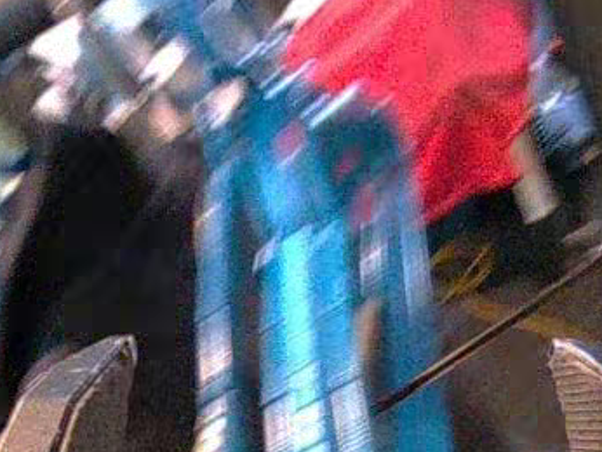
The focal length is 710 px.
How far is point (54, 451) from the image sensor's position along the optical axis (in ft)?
0.257

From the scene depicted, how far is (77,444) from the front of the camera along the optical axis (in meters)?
0.082

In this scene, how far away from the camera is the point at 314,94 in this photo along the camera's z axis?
201 mm

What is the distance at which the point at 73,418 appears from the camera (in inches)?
3.28

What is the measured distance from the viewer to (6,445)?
0.081 metres

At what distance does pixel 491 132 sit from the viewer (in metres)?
1.041
